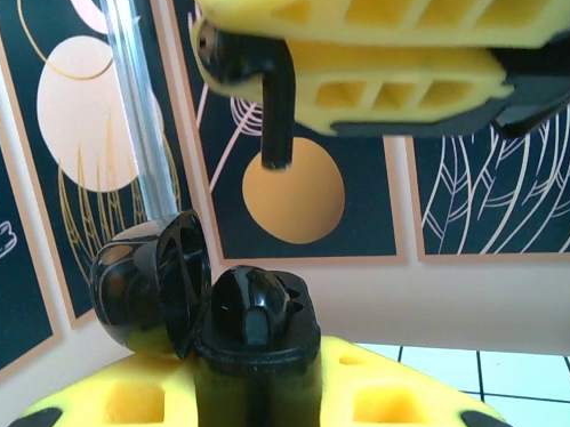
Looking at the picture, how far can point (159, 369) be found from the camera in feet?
0.238

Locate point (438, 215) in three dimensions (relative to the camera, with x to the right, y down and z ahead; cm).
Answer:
(22.5, 0.2, 68.3)

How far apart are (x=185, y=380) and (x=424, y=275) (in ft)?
2.253

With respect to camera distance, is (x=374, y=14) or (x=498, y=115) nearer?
(x=374, y=14)

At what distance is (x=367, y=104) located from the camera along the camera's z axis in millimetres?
99

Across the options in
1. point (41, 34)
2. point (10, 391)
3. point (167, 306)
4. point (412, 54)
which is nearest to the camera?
point (167, 306)

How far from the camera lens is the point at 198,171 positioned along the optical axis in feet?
2.619

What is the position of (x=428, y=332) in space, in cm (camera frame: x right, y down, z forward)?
(22.5, 18.7, 73.2)

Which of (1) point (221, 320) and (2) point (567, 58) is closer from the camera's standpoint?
(1) point (221, 320)

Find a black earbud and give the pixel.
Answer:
[248, 65]

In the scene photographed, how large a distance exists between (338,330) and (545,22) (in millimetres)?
744

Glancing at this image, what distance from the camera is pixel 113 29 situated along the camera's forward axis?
0.739 meters

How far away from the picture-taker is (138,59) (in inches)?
29.80

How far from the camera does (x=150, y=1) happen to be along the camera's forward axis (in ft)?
2.402

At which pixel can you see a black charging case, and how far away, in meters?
(255, 359), 0.062 meters

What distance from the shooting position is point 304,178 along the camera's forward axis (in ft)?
2.418

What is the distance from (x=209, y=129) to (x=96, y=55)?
0.726 feet

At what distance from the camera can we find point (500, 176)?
0.639m

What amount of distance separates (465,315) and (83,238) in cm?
59.1
